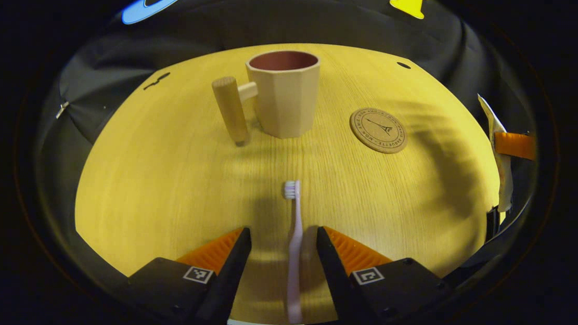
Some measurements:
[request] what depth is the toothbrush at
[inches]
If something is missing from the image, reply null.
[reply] 5.6 inches
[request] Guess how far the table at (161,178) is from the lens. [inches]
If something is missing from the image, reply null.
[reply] 7.2 inches
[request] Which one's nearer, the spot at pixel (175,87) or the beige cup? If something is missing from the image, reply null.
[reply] the beige cup
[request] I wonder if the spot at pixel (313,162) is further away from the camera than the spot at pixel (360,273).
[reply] yes
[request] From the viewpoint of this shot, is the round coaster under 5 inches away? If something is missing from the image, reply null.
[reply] no
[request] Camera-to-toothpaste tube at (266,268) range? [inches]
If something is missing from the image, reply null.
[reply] null
